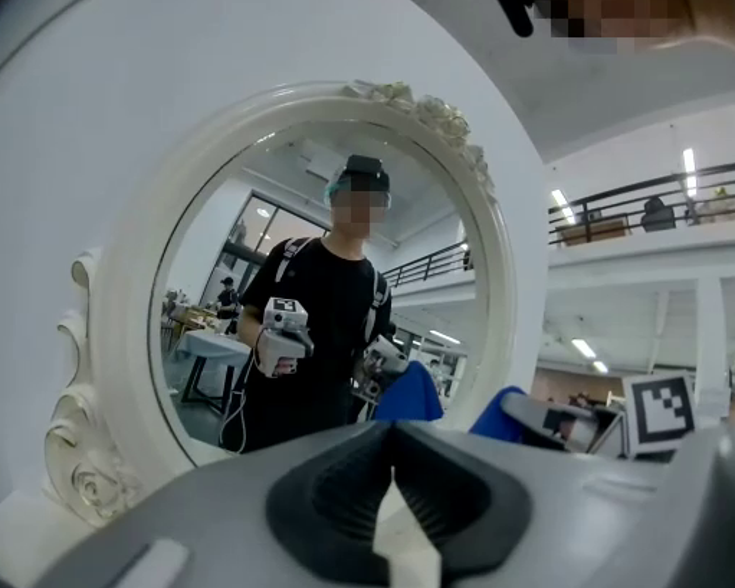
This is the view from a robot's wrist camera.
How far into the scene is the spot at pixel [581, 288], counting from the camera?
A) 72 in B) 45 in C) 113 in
A)
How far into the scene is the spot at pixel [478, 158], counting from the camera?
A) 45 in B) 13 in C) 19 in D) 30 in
B)
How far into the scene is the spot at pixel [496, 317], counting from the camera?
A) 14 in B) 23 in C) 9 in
A)
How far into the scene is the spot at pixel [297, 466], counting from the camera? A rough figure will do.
2 in
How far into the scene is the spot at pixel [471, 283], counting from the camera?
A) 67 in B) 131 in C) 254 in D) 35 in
B)
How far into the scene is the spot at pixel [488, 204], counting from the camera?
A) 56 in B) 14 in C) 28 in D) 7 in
B)
